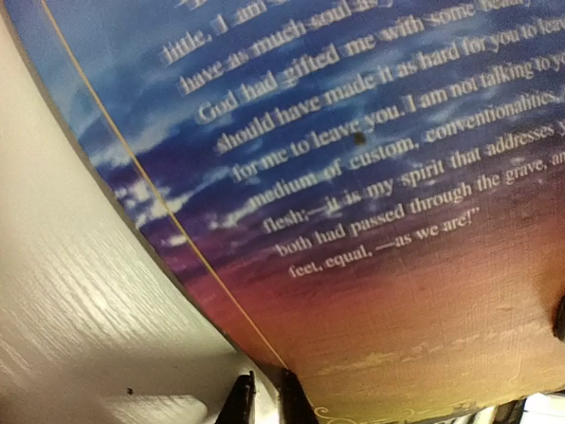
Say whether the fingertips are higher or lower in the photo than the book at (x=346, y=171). Lower.
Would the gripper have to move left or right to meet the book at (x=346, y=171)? Right.
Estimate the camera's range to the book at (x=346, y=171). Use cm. 5.7 centimeters.
